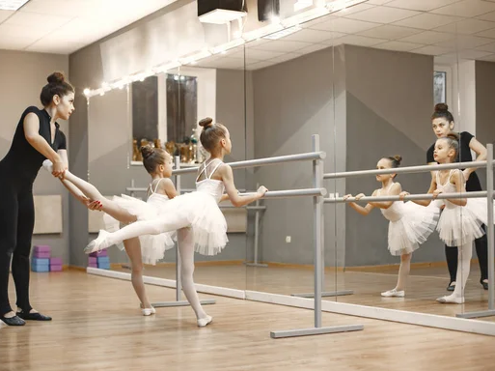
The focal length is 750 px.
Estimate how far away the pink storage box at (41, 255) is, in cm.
825.0
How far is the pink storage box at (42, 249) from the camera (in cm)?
825.0
